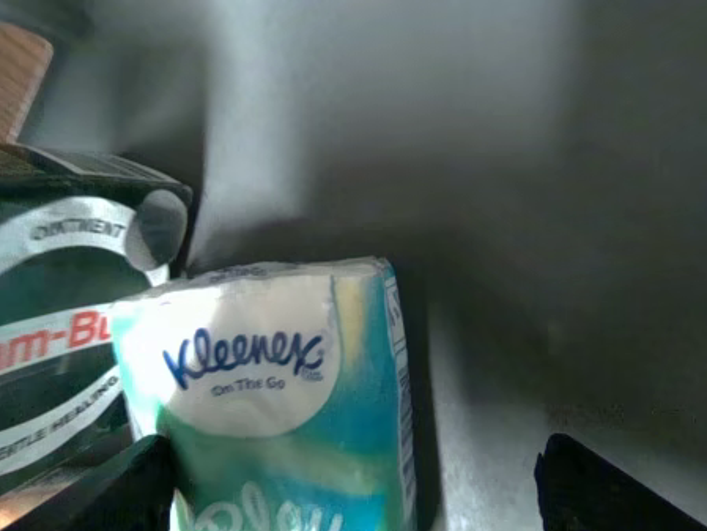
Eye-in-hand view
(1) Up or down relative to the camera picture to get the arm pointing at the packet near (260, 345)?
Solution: Up.
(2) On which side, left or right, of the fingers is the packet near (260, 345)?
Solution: Left.
